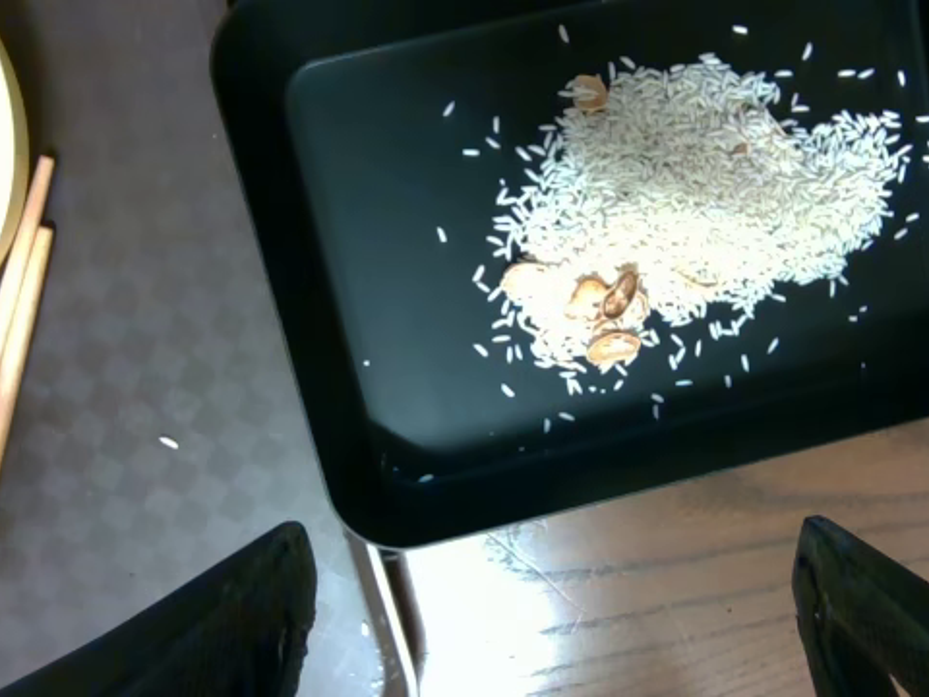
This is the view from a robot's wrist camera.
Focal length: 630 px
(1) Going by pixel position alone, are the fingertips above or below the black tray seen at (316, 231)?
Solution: Below.
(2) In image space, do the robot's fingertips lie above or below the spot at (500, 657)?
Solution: Above.
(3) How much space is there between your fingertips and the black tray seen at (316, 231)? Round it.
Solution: About 0.18 metres.
